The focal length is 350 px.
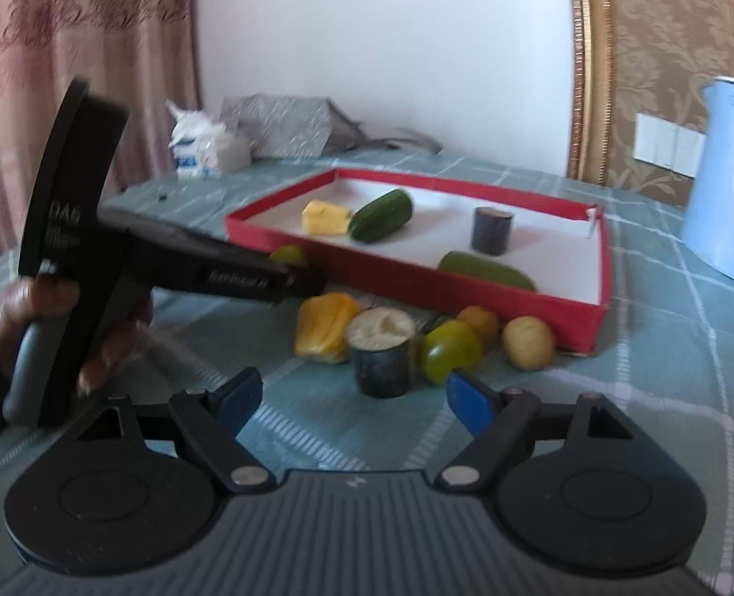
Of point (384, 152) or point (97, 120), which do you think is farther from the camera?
point (384, 152)

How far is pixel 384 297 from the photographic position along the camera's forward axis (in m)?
0.252

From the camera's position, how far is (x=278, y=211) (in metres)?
0.371

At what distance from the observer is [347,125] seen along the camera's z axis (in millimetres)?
647

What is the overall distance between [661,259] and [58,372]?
1.699 ft

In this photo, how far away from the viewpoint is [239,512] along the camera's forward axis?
0.047m

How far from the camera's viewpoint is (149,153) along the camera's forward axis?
1.043 m

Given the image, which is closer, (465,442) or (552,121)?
(465,442)

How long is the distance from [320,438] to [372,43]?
91.7 cm

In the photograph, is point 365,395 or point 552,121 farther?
point 552,121

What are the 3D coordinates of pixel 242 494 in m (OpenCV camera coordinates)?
(-0.021, 0.034, 0.053)

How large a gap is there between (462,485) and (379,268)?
0.190m

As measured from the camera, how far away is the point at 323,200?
0.421m

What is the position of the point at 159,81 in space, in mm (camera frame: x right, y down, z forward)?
(-721, -756, 938)

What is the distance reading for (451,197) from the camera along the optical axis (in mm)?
379

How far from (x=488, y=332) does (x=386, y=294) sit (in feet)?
0.271

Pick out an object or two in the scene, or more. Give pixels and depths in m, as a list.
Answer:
- green fruit (451, 351): 0.168 m

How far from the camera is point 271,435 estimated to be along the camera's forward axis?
160mm
